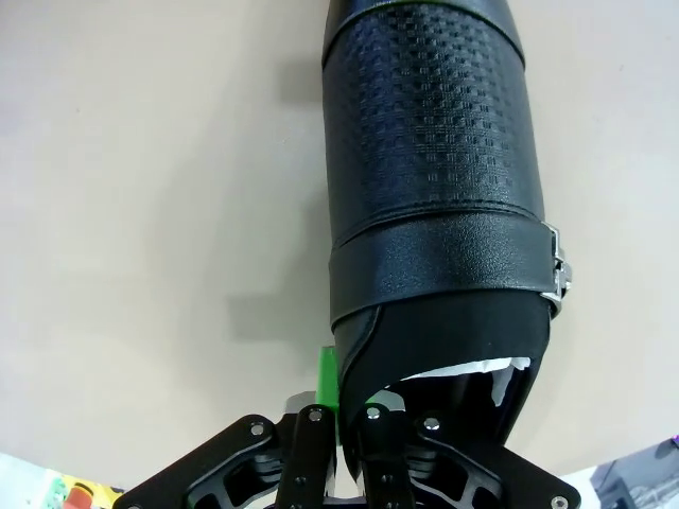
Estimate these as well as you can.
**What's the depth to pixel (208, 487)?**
approximately 79 millimeters

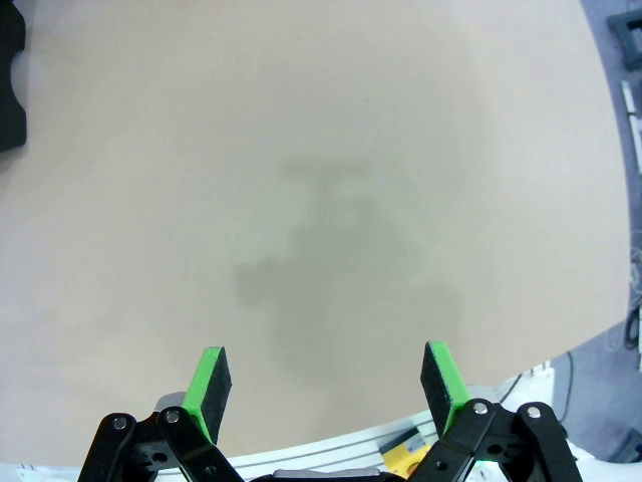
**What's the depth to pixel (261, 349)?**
approximately 343 millimeters

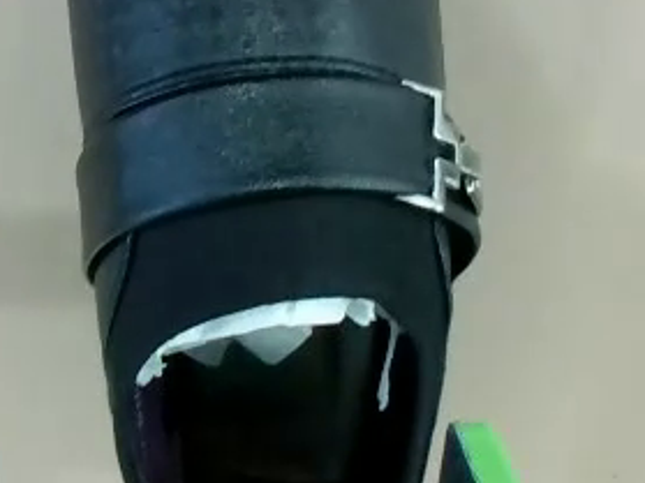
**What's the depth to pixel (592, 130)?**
approximately 240 millimeters

